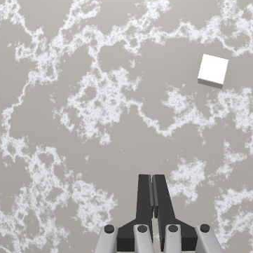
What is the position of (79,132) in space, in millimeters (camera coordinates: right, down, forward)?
(-51, 7, 309)

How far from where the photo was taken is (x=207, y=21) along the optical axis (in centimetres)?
27.7

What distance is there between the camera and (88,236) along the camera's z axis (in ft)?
0.989

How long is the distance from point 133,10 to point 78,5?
0.070 metres

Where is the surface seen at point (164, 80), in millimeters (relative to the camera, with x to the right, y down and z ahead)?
(38, -46, 287)

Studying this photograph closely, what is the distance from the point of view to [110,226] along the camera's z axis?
0.125 meters

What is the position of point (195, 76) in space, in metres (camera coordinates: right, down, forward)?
(0.069, -0.050, 0.279)

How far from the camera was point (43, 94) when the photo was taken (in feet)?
1.062

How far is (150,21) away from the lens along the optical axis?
294 mm

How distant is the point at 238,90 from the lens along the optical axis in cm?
26.7

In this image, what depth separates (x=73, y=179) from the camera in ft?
1.013

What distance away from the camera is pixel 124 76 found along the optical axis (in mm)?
298

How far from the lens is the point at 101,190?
0.983ft
